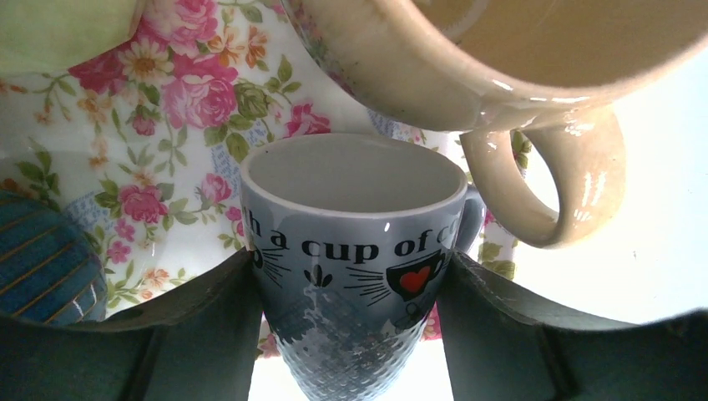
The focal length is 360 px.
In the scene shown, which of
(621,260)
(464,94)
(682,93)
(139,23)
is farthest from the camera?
(621,260)

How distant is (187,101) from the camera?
0.135m

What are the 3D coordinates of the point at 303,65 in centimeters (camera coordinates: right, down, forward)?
(-2.0, -5.2, 13.7)

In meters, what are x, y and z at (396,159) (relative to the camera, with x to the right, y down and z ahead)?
(0.014, -0.015, 0.129)

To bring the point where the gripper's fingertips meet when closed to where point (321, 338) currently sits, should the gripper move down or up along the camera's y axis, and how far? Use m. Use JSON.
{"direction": "down", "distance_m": 0.020}

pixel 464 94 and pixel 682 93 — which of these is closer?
pixel 464 94

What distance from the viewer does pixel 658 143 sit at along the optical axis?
0.172 meters

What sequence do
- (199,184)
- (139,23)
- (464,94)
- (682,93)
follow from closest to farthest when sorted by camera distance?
(464,94)
(139,23)
(199,184)
(682,93)

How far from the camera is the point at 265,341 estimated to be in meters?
0.174

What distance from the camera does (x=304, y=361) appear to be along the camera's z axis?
0.113 meters

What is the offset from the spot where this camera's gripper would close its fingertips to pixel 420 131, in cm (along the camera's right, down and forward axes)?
(2.8, -4.8, 0.1)

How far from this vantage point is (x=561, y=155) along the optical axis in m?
0.081

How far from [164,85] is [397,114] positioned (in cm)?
9.8

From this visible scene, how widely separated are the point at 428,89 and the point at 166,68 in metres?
0.109

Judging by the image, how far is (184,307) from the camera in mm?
79

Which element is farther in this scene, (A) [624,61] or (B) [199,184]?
(B) [199,184]

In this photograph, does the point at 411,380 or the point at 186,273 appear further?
the point at 411,380

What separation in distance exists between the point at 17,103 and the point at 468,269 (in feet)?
0.542

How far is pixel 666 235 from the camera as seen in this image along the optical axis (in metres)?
0.189

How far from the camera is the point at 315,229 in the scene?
82mm

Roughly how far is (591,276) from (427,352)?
97mm

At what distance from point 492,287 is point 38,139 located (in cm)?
16.4

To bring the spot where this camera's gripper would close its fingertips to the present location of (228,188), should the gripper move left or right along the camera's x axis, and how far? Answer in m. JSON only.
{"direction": "left", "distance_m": 0.051}

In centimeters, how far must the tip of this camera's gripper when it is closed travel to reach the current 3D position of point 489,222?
6.6

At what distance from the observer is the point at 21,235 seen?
114 mm

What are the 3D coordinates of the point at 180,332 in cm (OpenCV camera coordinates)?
(-3.4, 2.5, 6.8)

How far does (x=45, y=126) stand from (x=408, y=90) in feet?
0.458
